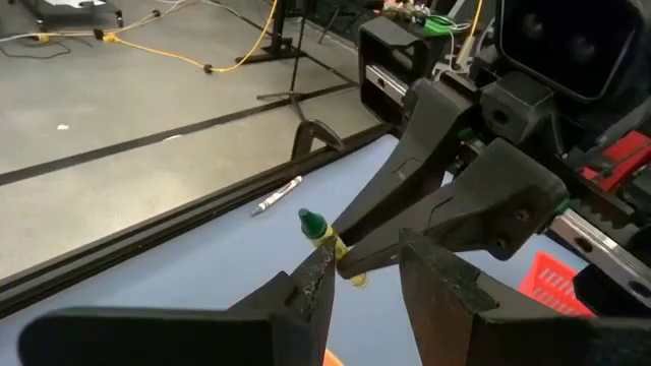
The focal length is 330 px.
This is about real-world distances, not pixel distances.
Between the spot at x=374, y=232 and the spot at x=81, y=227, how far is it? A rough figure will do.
144 cm.
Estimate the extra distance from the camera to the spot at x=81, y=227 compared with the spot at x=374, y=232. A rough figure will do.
109 cm.
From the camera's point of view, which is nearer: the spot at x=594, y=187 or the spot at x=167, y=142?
The spot at x=594, y=187.
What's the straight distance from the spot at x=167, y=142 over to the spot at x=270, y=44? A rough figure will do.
171 cm.
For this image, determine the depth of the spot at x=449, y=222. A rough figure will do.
12 cm.
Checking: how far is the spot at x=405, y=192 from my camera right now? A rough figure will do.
14 cm.
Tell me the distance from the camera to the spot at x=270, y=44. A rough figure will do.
299 cm.
